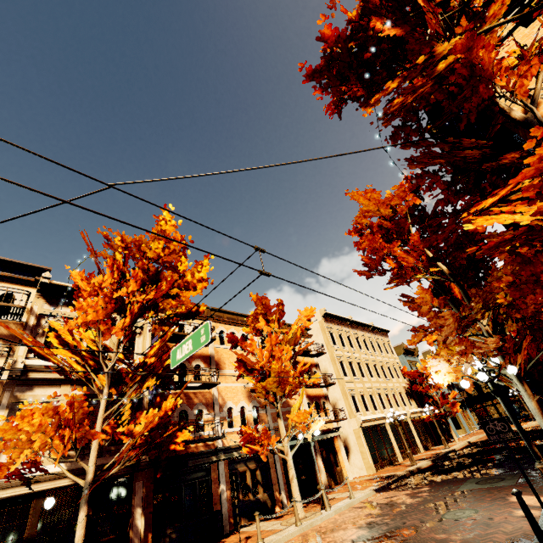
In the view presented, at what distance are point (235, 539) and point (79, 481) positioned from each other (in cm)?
707

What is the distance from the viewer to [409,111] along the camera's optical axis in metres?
5.91

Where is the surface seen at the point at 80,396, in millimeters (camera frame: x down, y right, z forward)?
(3399, -5197, 7375)

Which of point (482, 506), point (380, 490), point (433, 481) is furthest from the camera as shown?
point (380, 490)

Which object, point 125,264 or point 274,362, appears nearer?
point 125,264

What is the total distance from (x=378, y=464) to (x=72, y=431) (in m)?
22.5

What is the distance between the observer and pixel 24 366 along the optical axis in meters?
10.7

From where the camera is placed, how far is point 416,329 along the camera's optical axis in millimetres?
11703

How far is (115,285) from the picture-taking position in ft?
30.1

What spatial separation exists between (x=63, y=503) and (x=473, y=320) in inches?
592

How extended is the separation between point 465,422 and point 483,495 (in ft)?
124

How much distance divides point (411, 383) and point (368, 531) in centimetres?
2942

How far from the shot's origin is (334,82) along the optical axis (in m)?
4.99

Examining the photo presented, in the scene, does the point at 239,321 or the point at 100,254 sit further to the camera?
the point at 239,321

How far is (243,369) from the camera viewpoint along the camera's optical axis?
14.4 m

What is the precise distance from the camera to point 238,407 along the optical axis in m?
16.8

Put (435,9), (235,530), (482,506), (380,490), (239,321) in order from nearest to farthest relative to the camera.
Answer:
(435,9) → (482,506) → (235,530) → (380,490) → (239,321)

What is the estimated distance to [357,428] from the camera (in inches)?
862

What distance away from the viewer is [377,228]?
1109 centimetres

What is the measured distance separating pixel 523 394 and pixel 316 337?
775 inches

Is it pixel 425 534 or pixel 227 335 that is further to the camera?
pixel 227 335

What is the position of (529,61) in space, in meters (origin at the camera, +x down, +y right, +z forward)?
(-2.66, 3.26, 3.44)

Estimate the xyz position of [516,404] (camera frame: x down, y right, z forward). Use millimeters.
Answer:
(20388, 37584, 41688)
